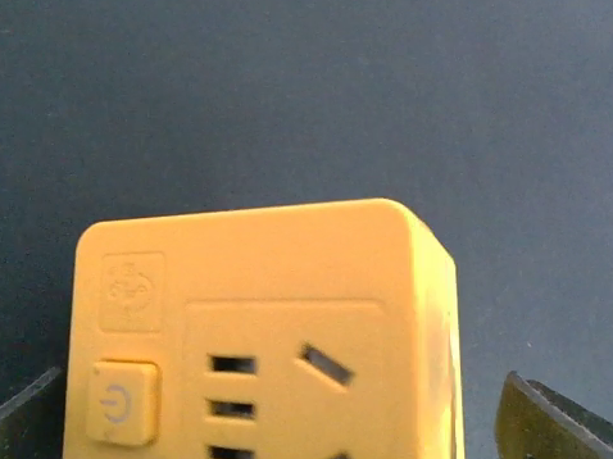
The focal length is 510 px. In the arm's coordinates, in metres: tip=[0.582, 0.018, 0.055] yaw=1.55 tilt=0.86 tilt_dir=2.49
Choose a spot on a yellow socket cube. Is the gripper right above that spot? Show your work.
Yellow socket cube: at (257, 305)
Going straight down, the gripper lands at: (285, 404)
Gap right in the image ≈ -0.018 m
Gap up in the image ≈ 0.017 m
Image right, in the arm's axes = (cos(yaw), sin(yaw)) = (cos(1.55), sin(1.55)) = (0.021, 1.000)
Image up, in the arm's axes = (-sin(yaw), cos(yaw)) = (-1.000, 0.021)
Move = gap right × image right + gap up × image up = -0.018 × (0.021, 1.000) + 0.017 × (-1.000, 0.021) = (-0.017, -0.018) m
Goal = tip + move = (0.582, 0.018) + (-0.017, -0.018) = (0.565, 0.000) m
Distance to move = √((-0.017)² + (-0.018)²) = 0.025 m
Lined up (within 0.02 m)? 0.025 ≥ 0.02, so no
